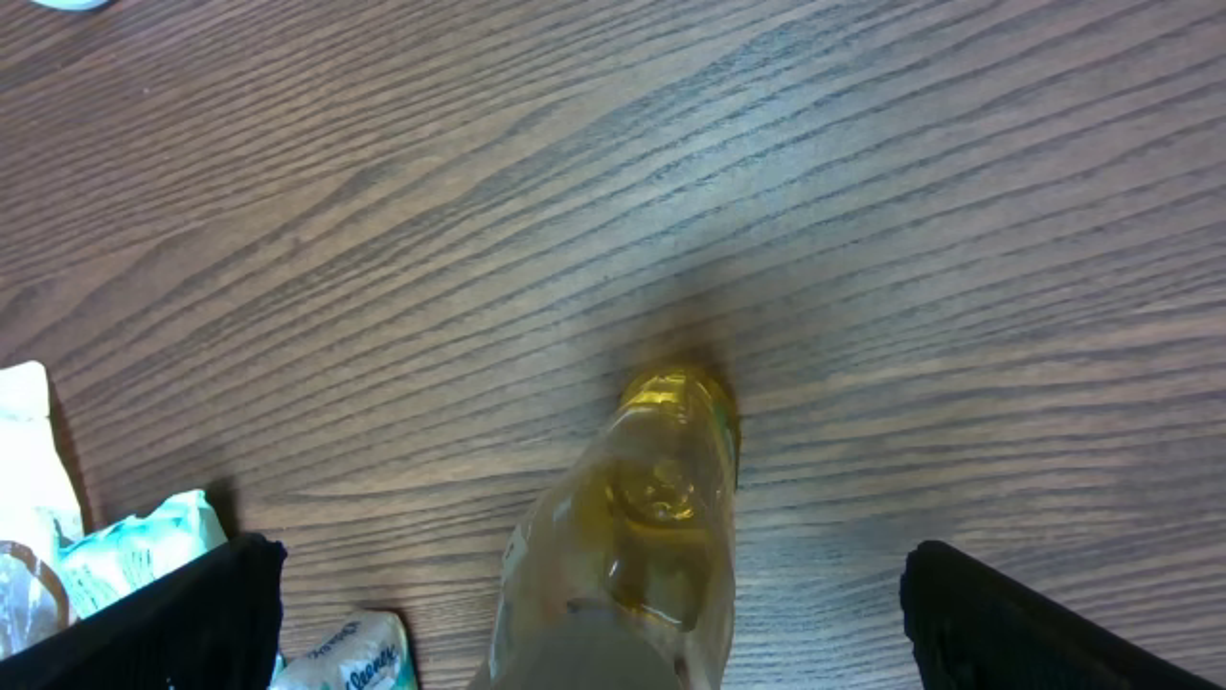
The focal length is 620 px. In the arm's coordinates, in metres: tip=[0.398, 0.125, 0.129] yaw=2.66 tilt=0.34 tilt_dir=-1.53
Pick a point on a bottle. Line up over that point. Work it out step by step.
Bottle: at (652, 518)
Where the gripper would land: (606, 569)
Error right in the image ≈ 0.006 m
Error up in the image ≈ 0.002 m
Image right, in the arm's axes = (cos(yaw), sin(yaw)) = (cos(2.66), sin(2.66)) = (-0.886, 0.463)
Image up, in the arm's axes = (-sin(yaw), cos(yaw)) = (-0.463, -0.886)
Move = error right · image right + error up · image up = 0.006 · (-0.886, 0.463) + 0.002 · (-0.463, -0.886) = (-0.006, 0.001) m
Goal = tip + move = (0.398, 0.125) + (-0.006, 0.001) = (0.392, 0.126) m
Length of the move = √((-0.006)² + 0.001²) = 0.006 m
Already lined up (within 0.02 m)? 0.006 < 0.02, so yes
